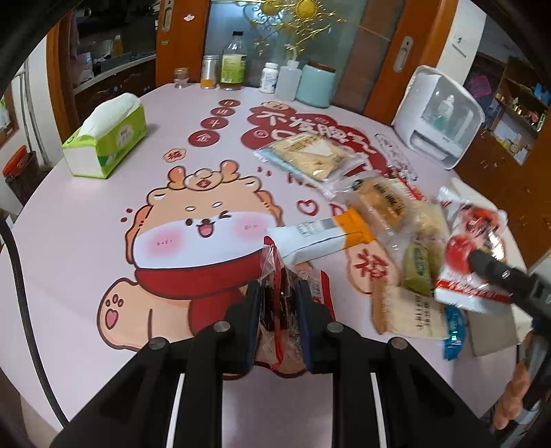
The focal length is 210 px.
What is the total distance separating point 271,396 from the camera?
0.135m

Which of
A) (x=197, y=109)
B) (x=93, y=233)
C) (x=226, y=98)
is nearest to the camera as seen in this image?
(x=93, y=233)

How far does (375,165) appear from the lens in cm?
39.2

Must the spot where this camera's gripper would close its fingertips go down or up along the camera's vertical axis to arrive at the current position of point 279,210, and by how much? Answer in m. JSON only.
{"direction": "up", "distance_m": 0.063}

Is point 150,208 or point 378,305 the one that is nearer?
point 378,305

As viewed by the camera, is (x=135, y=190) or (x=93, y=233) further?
(x=135, y=190)

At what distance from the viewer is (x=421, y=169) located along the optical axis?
47.2 centimetres

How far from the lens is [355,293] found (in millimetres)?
207

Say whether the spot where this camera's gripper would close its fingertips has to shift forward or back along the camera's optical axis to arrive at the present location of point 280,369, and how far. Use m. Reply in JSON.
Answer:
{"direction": "forward", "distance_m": 0.020}

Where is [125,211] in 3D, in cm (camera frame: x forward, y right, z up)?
(20.9, -17.9, 2.7)

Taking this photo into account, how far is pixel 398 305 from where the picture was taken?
0.191 meters

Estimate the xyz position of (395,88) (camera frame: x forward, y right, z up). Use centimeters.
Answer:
(52.6, 42.8, 51.3)

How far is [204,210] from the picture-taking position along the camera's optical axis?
0.769 ft

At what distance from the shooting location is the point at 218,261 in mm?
201

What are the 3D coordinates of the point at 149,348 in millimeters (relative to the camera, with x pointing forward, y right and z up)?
(62, -48, -44)

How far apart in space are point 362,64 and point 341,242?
2.261 feet

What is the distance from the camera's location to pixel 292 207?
26.3 cm

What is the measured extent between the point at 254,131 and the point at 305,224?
24.4 cm

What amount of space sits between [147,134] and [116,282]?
0.290 metres

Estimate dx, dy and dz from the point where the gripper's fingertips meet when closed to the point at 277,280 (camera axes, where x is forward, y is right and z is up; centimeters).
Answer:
(-0.9, 0.2, 0.8)

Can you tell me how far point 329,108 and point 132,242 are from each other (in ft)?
2.131

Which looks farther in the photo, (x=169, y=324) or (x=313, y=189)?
(x=313, y=189)

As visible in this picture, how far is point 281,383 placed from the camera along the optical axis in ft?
0.469

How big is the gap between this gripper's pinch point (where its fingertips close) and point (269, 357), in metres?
0.072

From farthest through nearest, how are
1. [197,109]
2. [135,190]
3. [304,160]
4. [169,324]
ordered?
1. [197,109]
2. [304,160]
3. [135,190]
4. [169,324]

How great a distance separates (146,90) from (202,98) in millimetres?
1477

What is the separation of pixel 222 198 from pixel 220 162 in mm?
75
